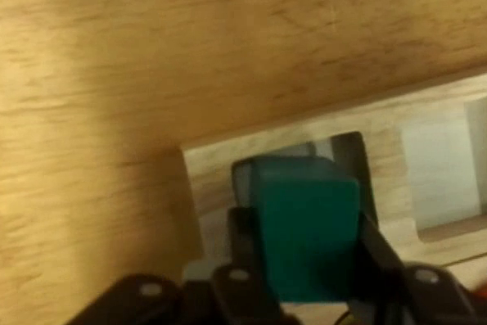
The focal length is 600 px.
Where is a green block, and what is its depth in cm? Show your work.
Pixel: (303, 190)
Edges: (259, 229), (358, 229)
Apparent size = 358 − 259 = 99 px
Actual size ≈ 2.4 cm
Depth = focal length × actual size ÷ apparent size = 600 × 2.4 ÷ 99 = 14.5 cm
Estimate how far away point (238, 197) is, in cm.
16.9
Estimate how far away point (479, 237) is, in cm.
17.9
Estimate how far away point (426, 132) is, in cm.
18.1
